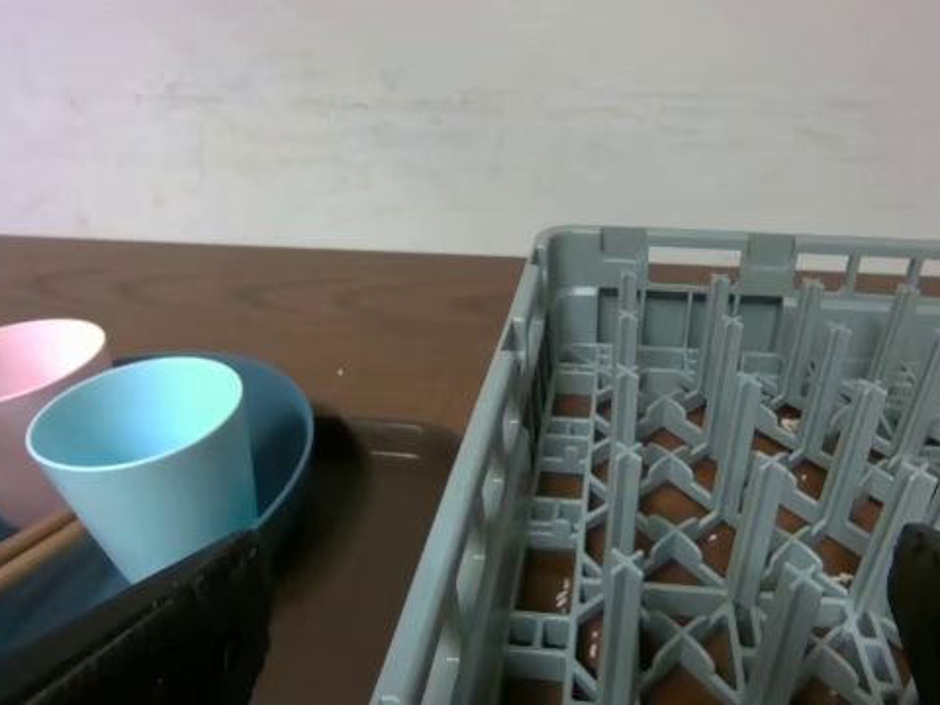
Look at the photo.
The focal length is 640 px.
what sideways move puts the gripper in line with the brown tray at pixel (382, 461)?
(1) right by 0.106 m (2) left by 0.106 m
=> (2) left by 0.106 m
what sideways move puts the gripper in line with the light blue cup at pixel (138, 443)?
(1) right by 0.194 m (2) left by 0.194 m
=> (2) left by 0.194 m
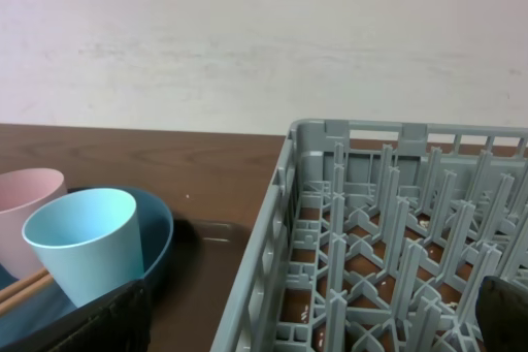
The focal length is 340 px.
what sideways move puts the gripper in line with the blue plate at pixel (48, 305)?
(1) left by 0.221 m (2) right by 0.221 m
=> (1) left by 0.221 m
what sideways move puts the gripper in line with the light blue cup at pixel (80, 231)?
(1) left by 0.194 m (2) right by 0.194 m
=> (1) left by 0.194 m
